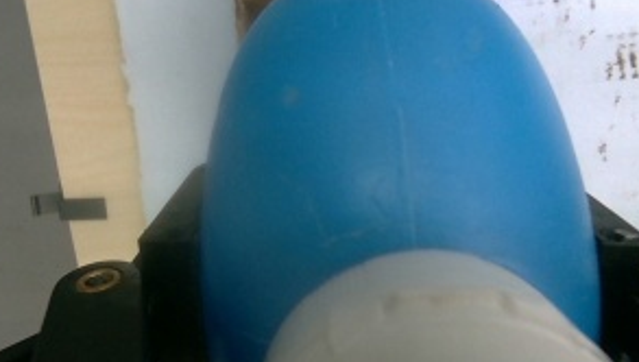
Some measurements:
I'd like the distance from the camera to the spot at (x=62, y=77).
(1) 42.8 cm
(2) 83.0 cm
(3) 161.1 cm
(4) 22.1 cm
1
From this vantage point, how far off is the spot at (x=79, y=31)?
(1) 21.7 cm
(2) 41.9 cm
2
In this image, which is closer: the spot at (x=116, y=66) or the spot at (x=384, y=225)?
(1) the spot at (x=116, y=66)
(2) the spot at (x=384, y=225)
2
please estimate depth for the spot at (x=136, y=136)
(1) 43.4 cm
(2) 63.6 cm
1
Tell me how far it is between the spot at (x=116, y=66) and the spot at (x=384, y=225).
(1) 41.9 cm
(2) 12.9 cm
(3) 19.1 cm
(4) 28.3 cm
1
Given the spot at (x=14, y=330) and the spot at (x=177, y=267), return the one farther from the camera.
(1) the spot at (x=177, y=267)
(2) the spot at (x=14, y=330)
2
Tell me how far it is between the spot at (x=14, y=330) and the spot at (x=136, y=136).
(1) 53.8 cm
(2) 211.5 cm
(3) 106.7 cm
3
